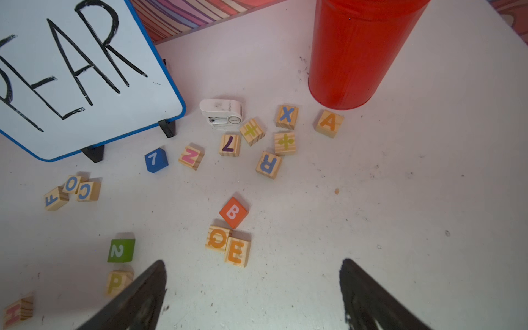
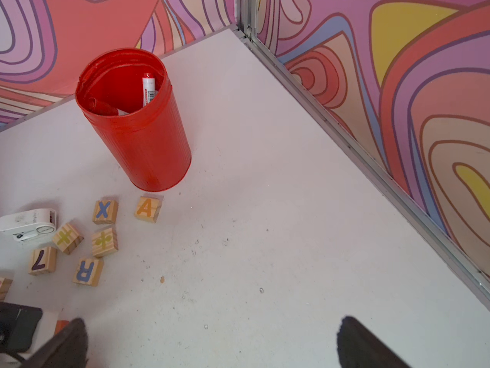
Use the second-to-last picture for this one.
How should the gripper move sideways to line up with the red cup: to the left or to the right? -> right
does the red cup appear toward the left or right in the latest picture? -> left
